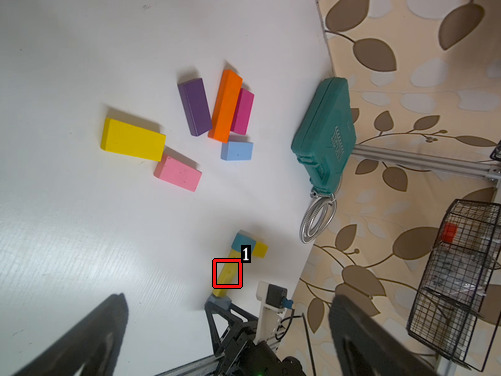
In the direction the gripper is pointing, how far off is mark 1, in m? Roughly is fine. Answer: 0.23
